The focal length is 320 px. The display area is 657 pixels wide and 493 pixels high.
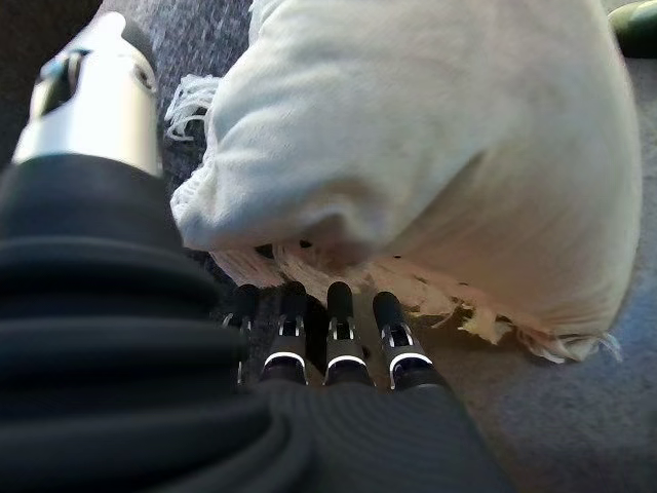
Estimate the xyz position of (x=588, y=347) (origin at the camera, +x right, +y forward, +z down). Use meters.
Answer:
(0.246, 0.282, 0.101)

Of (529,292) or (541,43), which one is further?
(529,292)

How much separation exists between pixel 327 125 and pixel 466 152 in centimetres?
7.8

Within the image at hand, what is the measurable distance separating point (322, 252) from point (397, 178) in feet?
0.162

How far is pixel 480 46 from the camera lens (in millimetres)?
153

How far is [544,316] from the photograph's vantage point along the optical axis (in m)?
0.277

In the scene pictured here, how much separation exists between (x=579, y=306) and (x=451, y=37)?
0.788 feet

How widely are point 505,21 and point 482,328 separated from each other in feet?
0.891

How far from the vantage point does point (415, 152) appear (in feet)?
0.475

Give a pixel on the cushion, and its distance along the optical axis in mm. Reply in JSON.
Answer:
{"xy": [431, 135], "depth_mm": 147}

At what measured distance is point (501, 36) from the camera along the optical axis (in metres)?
0.156

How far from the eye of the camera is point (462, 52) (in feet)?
0.492

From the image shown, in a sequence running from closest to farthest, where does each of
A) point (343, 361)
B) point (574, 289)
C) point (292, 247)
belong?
point (343, 361) < point (292, 247) < point (574, 289)

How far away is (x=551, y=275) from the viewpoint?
0.236m

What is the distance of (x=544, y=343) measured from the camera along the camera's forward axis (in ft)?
0.976

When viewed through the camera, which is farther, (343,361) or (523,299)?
(523,299)

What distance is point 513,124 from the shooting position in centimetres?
16.4

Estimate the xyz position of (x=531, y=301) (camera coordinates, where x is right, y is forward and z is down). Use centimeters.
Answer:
(18.2, 26.2, 5.7)
